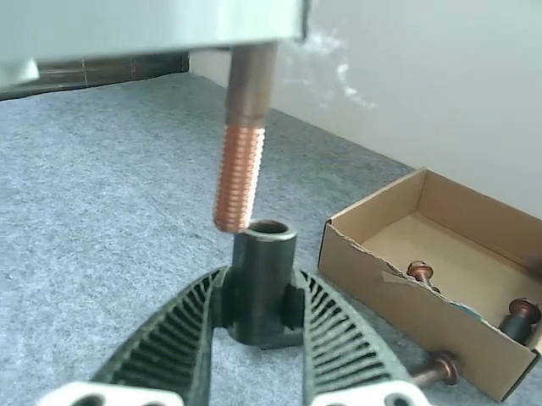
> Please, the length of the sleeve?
About 38 mm.
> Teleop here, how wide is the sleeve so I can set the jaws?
21 mm
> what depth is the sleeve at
It's 108 mm away.
